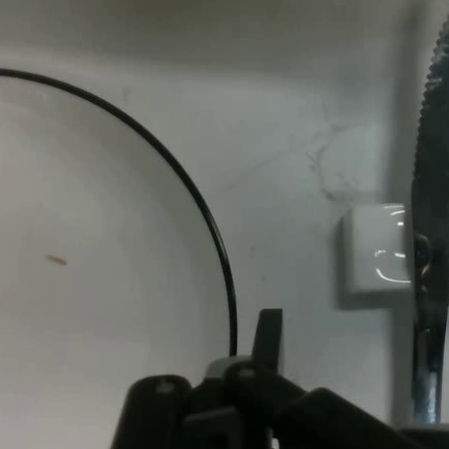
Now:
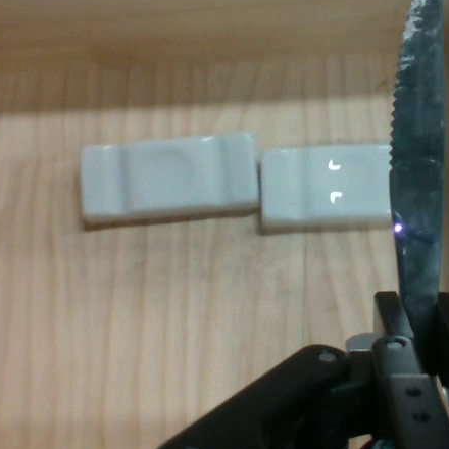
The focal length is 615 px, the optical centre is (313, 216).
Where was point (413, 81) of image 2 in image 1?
moved
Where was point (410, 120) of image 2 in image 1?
moved
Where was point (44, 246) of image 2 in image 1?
out of view
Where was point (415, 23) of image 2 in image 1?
moved
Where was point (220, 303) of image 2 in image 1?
out of view
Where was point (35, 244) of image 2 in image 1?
out of view
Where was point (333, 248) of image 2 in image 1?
out of view
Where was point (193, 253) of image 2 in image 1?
out of view
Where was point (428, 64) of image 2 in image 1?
moved
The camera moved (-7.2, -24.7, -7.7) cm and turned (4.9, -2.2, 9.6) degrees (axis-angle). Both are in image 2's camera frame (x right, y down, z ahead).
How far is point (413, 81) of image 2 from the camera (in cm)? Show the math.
In image 1: it moved, so can't triangulate
Depth by eye ~ 17.1 cm
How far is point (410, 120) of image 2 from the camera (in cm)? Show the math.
In image 1: it moved, so can't triangulate
Depth by eye ~ 17.2 cm
